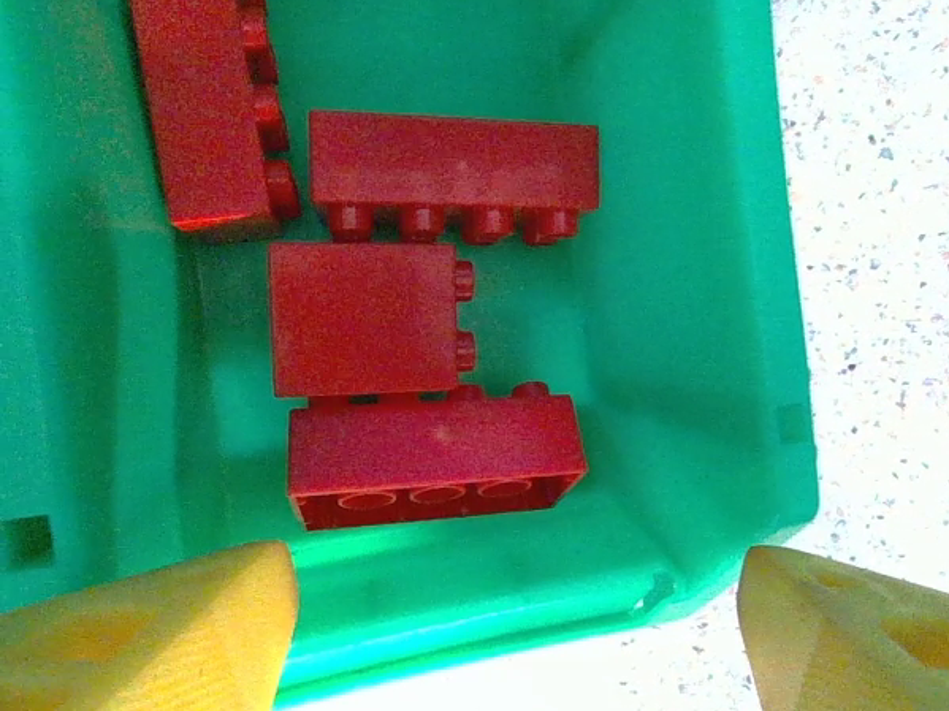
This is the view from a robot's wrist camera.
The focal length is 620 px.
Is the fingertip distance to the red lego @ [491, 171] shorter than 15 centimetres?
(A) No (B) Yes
B
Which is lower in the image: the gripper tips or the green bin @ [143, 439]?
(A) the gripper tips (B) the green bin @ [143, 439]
A
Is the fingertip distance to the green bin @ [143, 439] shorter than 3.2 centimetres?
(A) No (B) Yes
A
